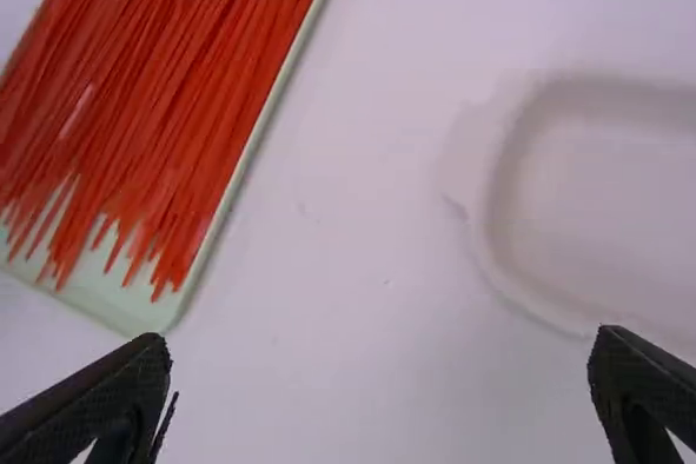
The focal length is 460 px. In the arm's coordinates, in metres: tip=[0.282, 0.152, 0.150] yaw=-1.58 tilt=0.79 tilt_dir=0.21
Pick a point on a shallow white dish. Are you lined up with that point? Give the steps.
Shallow white dish: at (636, 217)
Going straight down, the gripper lands at: (454, 343)
Offset right in the picture ≈ 0.108 m
Offset up in the picture ≈ 0.068 m
Picture right, in the arm's axes = (cos(yaw), sin(yaw)) = (cos(-1.58), sin(-1.58)) = (-0.009, -1.000)
Picture up, in the arm's axes = (-sin(yaw), cos(yaw)) = (1.000, -0.009)
Move = offset right · picture right + offset up · picture up = 0.108 · (-0.009, -1.000) + 0.068 · (1.000, -0.009) = (0.067, -0.109) m
Target = tip + move = (0.282, 0.152) + (0.067, -0.109) = (0.349, 0.043) m
Length of the move = √(0.067² + (-0.109)²) = 0.128 m
Lined up (within 0.02 m)? 0.128 ≥ 0.02, so no
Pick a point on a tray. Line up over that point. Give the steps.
Tray: at (119, 305)
Going straight down, the gripper lands at: (454, 343)
Offset right in the picture ≈ -0.231 m
Offset up in the picture ≈ 0.025 m
Picture right, in the arm's axes = (cos(yaw), sin(yaw)) = (cos(-1.58), sin(-1.58)) = (-0.009, -1.000)
Picture up, in the arm's axes = (-sin(yaw), cos(yaw)) = (1.000, -0.009)
Move = offset right · picture right + offset up · picture up = -0.231 · (-0.009, -1.000) + 0.025 · (1.000, -0.009) = (0.027, 0.231) m
Target = tip + move = (0.282, 0.152) + (0.027, 0.231) = (0.309, 0.383) m
Length of the move = √(0.027² + 0.231²) = 0.233 m
Already lined up (within 0.02 m)? 0.233 ≥ 0.02, so no
